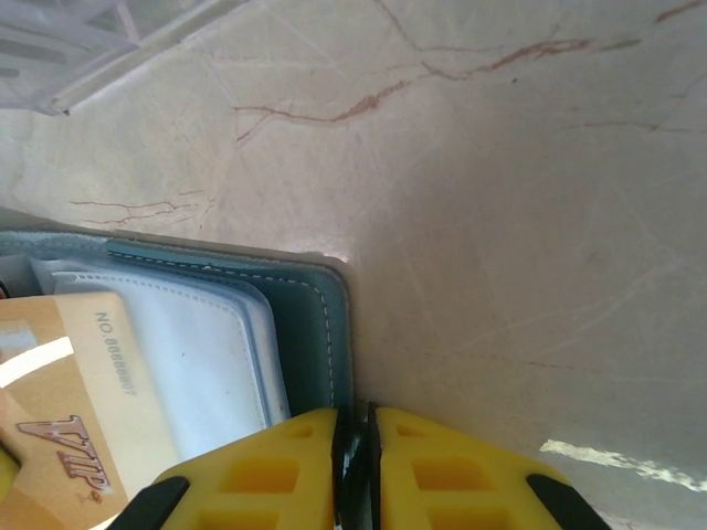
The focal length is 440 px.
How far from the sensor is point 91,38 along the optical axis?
0.254 ft

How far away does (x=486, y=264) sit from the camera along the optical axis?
6.8 centimetres

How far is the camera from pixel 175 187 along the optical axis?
0.086 metres

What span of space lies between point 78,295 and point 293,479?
0.067 meters

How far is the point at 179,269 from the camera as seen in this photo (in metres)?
0.093

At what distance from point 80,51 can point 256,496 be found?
0.272 ft

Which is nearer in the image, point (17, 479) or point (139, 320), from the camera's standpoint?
point (139, 320)

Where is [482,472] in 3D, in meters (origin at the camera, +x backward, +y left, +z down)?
(-0.066, -0.021, 0.032)

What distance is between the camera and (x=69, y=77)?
0.083 meters

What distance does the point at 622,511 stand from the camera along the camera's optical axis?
0.262ft

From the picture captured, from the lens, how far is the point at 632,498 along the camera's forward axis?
0.078 m

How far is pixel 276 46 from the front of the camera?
66 mm

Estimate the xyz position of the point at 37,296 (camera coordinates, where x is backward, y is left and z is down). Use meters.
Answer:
(-0.103, 0.075, 0.007)

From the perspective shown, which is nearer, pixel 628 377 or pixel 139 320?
pixel 628 377

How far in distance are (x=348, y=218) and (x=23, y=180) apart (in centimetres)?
8.3

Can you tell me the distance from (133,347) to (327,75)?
78 mm

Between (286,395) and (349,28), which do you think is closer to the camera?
(349,28)

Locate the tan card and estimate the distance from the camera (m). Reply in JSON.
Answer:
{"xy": [71, 409], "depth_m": 0.111}
